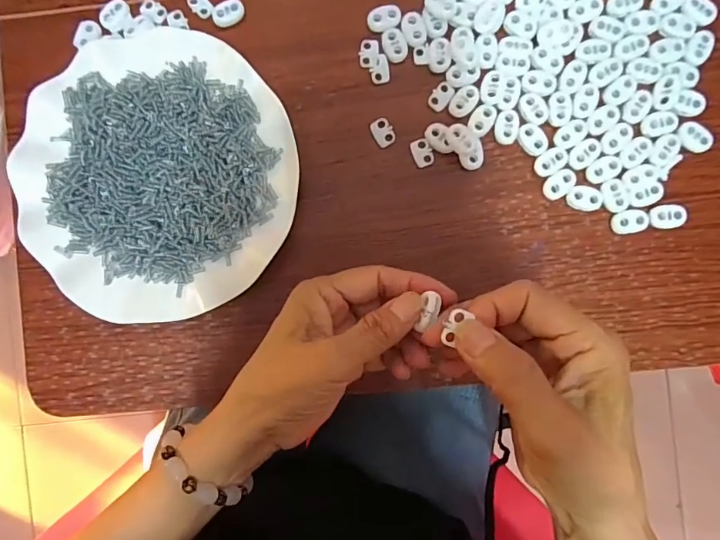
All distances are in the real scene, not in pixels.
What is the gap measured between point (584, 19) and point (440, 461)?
0.359 metres

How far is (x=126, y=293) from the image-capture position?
28.6cm

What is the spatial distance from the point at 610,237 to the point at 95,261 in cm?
34.8

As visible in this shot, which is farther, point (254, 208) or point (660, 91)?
point (660, 91)

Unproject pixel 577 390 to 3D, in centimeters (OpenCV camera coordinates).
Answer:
(9.7, 5.6, 21.6)

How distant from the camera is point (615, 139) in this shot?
328mm

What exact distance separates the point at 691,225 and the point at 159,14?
1.286ft

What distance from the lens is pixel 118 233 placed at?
0.952ft

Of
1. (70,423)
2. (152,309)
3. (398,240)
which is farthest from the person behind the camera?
(70,423)

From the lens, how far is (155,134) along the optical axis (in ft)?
0.965

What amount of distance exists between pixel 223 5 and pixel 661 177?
31.6 centimetres

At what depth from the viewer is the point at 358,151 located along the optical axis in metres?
0.319

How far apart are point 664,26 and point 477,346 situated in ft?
0.884

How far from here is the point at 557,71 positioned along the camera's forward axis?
328 millimetres

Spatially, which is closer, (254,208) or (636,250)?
(254,208)

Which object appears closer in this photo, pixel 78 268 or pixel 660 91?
pixel 78 268

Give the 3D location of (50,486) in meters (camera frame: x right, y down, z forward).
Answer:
(-0.586, 0.409, 0.767)

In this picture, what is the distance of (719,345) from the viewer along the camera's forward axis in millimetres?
330

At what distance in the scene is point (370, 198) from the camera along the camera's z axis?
32.1cm

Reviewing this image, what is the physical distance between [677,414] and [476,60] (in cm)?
82.2

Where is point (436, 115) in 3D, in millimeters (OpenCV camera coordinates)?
(49, -104, 324)

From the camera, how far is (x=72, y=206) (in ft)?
0.937

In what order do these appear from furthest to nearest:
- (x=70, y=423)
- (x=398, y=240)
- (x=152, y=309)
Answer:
(x=70, y=423) → (x=398, y=240) → (x=152, y=309)
